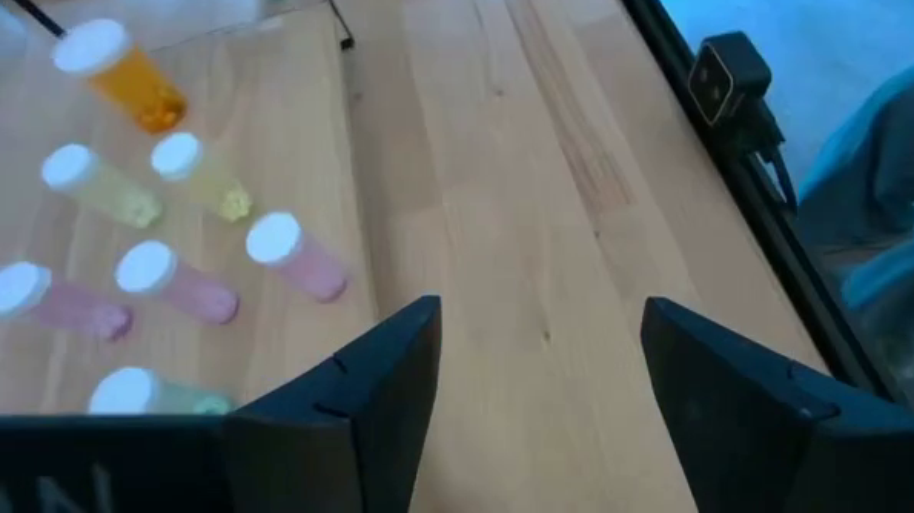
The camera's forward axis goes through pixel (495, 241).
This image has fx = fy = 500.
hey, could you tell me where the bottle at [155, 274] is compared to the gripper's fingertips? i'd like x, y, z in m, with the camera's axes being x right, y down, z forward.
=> (-0.174, -0.003, 0.128)
